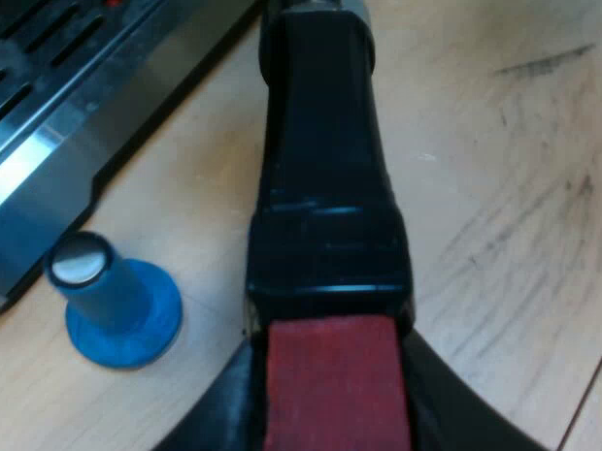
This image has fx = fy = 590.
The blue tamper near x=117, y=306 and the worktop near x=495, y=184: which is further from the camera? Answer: The worktop sits farther back.
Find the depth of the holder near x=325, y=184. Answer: I'd estimate 97 mm.
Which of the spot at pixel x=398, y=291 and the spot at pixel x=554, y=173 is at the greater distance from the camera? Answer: The farther one is the spot at pixel x=554, y=173.
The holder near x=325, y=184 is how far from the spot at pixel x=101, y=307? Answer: 155 mm or so.
